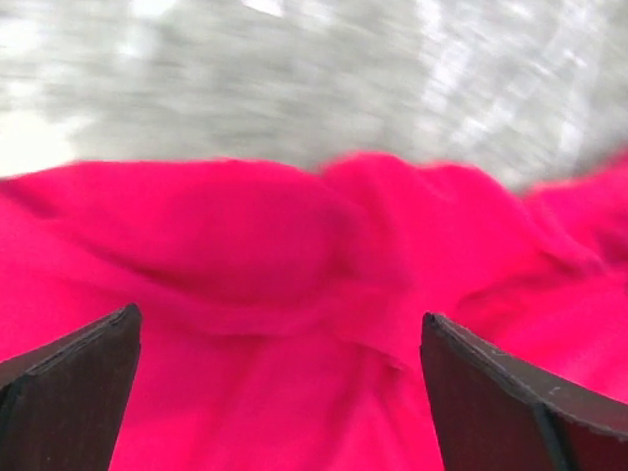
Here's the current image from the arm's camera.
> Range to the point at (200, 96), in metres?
0.226 metres.
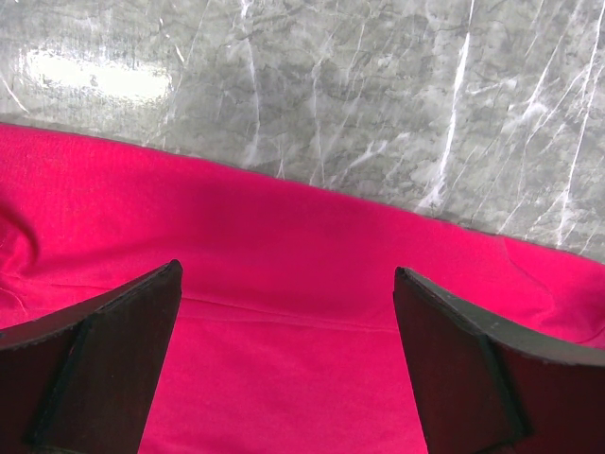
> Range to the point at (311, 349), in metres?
0.254 metres.
